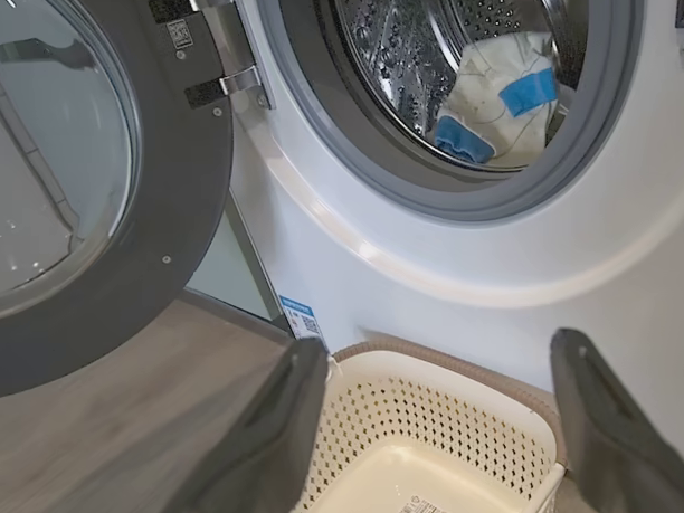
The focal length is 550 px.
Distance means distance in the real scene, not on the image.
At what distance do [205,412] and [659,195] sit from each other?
2.291ft

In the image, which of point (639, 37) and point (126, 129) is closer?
point (639, 37)

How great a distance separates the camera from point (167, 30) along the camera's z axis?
47.3 centimetres

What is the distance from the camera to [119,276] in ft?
1.736

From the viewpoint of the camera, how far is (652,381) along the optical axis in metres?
0.387

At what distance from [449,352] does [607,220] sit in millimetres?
250

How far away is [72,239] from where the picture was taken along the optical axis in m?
0.502

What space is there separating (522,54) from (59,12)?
40.5cm

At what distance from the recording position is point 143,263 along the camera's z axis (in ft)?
1.760

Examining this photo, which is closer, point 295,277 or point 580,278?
point 580,278

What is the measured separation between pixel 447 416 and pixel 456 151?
0.289 m

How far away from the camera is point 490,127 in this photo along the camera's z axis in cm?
57.6

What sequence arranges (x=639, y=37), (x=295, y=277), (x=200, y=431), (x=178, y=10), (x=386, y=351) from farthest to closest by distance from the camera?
(x=200, y=431), (x=295, y=277), (x=386, y=351), (x=178, y=10), (x=639, y=37)

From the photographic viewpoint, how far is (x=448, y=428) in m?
0.597

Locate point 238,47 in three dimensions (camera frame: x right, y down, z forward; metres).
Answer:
(-0.090, -0.185, 0.511)

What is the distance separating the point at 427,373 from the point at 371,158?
0.241 metres

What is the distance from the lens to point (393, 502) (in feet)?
1.932

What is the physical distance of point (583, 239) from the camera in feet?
1.251

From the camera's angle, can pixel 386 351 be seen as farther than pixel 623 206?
Yes

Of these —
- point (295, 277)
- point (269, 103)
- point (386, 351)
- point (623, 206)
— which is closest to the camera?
point (623, 206)

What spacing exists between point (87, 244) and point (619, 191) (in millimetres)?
434

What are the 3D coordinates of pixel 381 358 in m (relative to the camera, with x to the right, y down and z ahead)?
(0.044, 0.115, 0.609)

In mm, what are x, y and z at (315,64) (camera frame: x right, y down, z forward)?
(-23, -171, 501)
